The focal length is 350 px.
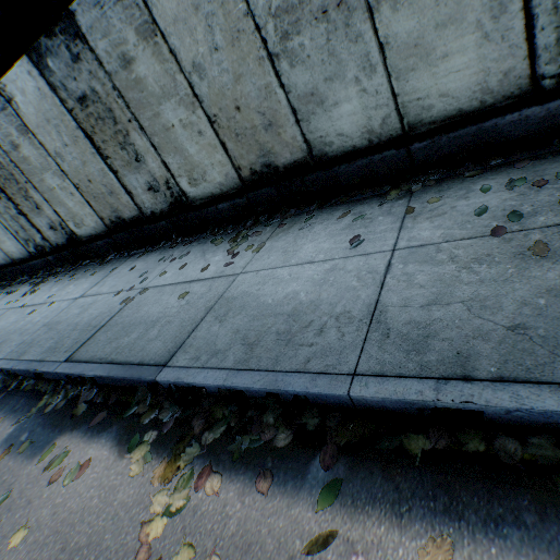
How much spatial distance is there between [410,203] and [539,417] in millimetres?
2520

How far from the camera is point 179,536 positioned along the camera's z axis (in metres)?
2.08

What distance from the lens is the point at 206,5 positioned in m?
3.80

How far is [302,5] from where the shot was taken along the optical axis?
340 centimetres

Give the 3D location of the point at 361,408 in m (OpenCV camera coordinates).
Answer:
(0.49, 0.75, 2.07)

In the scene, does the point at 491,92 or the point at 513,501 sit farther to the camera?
the point at 491,92

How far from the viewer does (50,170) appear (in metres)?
6.92

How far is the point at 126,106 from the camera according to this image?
516 centimetres

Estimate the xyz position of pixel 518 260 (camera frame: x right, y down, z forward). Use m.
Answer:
(1.59, -0.13, 2.21)

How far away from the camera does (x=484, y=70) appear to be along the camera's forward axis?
121 inches

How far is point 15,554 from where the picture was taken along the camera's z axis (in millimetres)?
2566

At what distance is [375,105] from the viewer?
3.69 m

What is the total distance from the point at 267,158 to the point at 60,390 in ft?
12.3

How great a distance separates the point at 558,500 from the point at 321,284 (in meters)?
2.06

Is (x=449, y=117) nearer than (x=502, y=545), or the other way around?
(x=502, y=545)

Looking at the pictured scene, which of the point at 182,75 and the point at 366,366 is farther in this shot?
the point at 182,75

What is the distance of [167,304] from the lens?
4327mm

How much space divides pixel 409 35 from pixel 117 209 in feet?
18.9

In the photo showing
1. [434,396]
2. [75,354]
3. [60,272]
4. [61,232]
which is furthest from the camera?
[60,272]

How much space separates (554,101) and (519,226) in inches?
60.1

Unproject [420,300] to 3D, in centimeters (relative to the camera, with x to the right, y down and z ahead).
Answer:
(98, 13, 236)

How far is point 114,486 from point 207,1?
4681 millimetres

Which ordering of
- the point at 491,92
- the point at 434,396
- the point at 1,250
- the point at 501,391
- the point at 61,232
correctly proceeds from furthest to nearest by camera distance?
the point at 1,250 → the point at 61,232 → the point at 491,92 → the point at 434,396 → the point at 501,391
